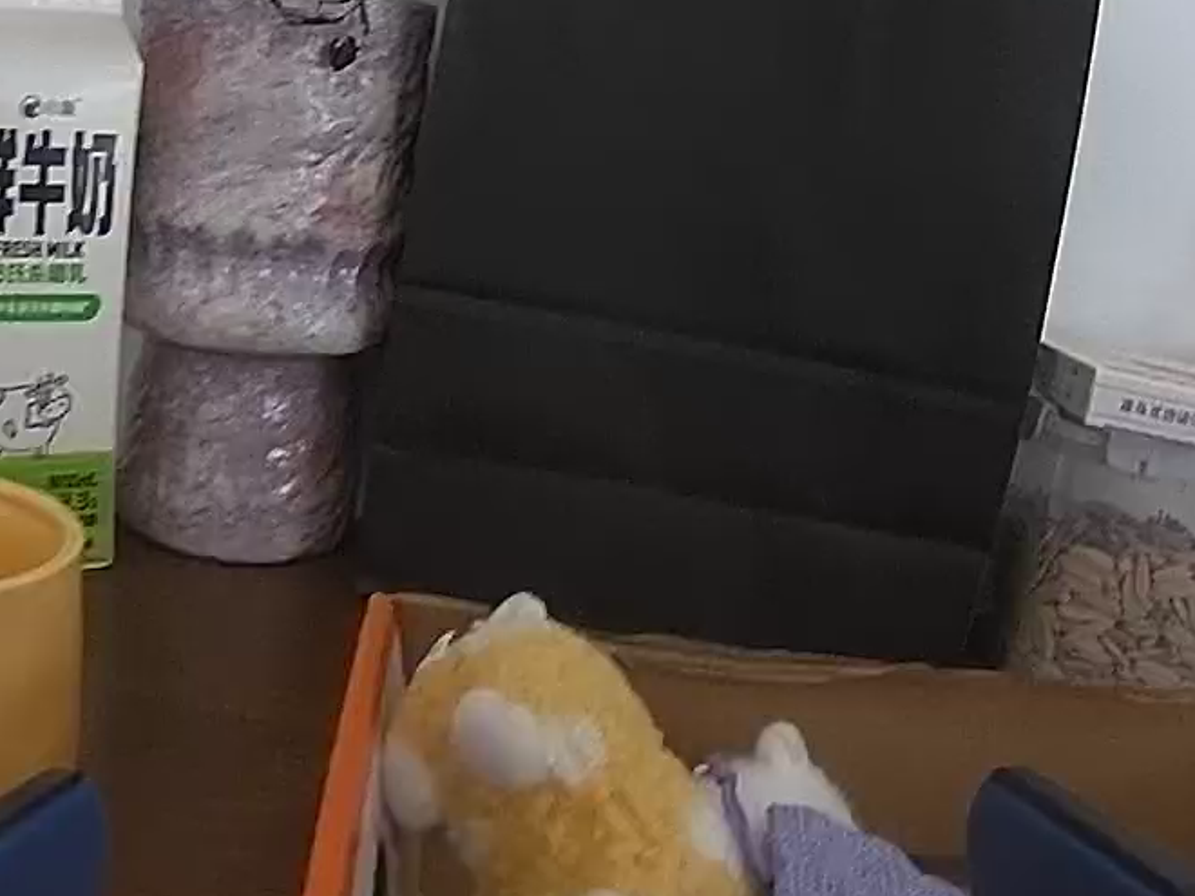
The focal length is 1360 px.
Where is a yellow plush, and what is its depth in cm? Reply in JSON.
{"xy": [576, 867], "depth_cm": 27.6}
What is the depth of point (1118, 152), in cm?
60.0
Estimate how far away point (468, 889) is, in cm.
30.0
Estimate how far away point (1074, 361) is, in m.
0.48
